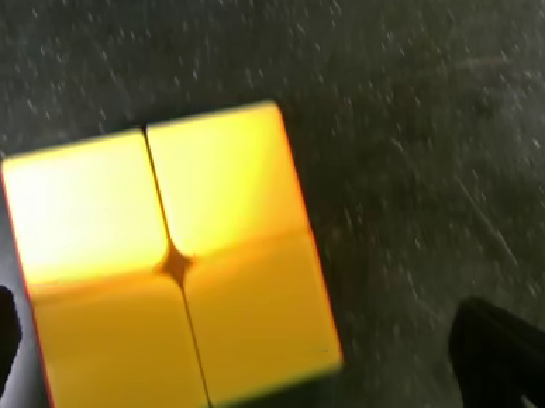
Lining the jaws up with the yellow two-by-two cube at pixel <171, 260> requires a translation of 0.4 in to the left and 0.8 in up.
